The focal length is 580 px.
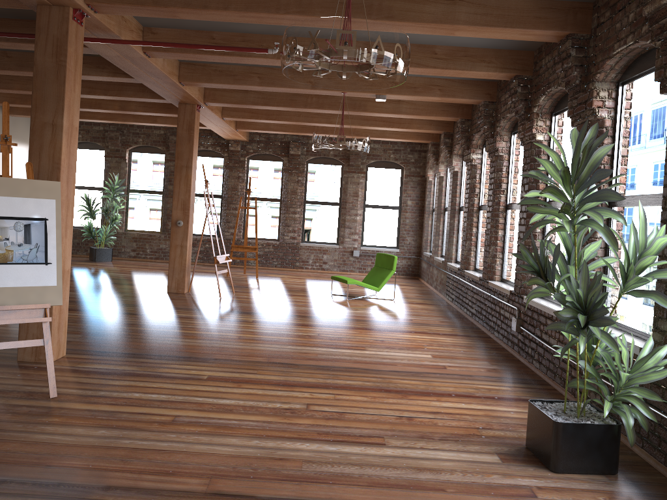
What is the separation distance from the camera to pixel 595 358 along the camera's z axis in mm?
3657

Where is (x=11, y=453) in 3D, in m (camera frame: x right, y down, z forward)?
(-1.80, 1.29, 3.22)

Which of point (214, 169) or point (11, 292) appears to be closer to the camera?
point (11, 292)

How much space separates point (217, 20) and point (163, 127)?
31.2ft

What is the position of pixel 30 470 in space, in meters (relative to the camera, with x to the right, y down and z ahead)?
(-1.60, 1.30, 3.04)

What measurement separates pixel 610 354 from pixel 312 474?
1.90 m

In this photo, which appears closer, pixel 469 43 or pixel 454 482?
pixel 454 482

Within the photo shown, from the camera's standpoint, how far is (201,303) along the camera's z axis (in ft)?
28.0

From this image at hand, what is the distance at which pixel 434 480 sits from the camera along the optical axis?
10.6 ft

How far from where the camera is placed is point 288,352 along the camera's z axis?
233 inches

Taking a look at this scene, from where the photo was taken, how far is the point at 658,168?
4164mm

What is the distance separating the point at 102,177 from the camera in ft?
47.3

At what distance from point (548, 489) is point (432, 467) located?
2.09 feet

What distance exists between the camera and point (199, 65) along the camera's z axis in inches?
310

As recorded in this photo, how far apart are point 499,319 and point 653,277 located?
13.9 feet

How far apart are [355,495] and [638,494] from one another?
1.60m

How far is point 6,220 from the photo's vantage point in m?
4.17

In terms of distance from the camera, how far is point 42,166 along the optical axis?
4962mm

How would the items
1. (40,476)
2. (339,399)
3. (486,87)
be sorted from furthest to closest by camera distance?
(486,87) > (339,399) > (40,476)

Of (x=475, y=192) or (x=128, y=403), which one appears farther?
(x=475, y=192)

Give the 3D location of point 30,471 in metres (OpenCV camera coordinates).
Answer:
(-1.59, 1.30, 3.03)

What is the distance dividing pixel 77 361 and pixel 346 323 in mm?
3576

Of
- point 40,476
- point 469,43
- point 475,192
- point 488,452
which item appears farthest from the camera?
point 475,192
